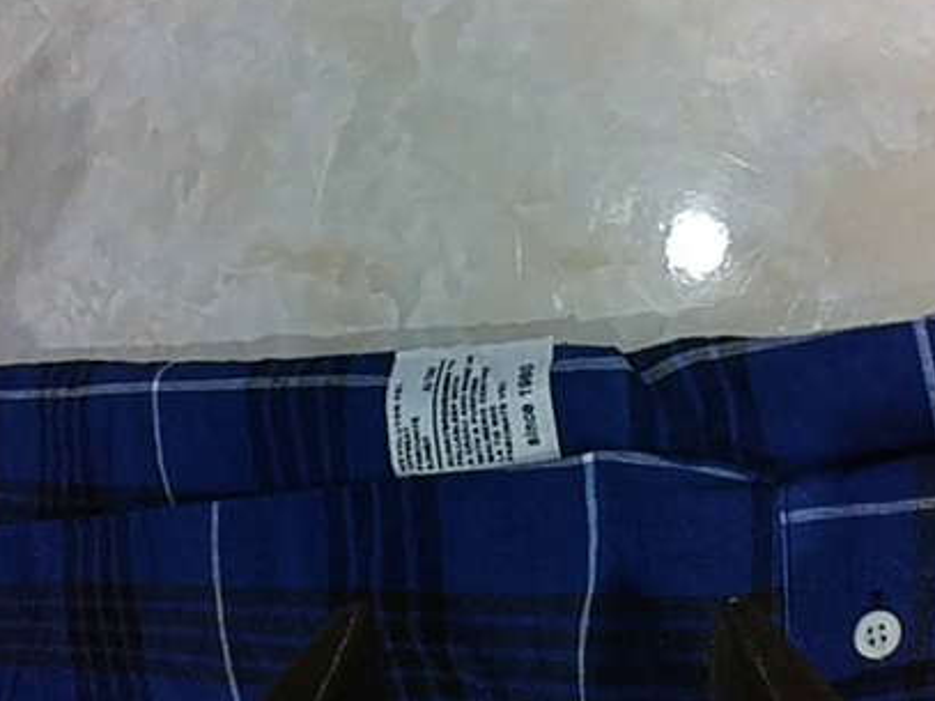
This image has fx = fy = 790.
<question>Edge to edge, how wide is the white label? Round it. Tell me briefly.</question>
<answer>3 cm</answer>
